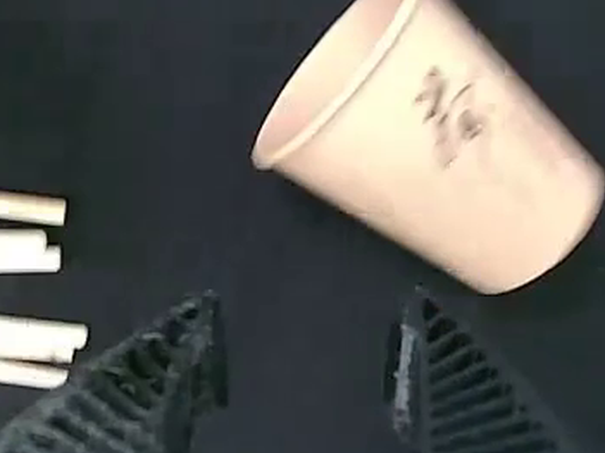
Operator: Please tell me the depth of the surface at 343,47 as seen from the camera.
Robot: Close to 0.25 m.
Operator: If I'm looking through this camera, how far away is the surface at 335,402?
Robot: It's 0.28 m away.
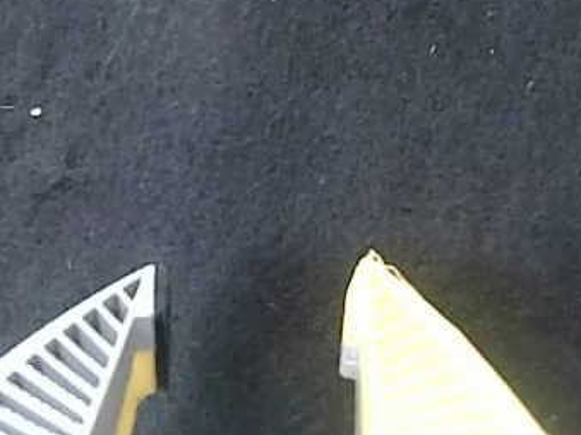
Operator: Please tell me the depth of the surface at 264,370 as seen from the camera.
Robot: Close to 0.14 m.
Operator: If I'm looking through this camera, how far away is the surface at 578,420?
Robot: It's 0.14 m away.
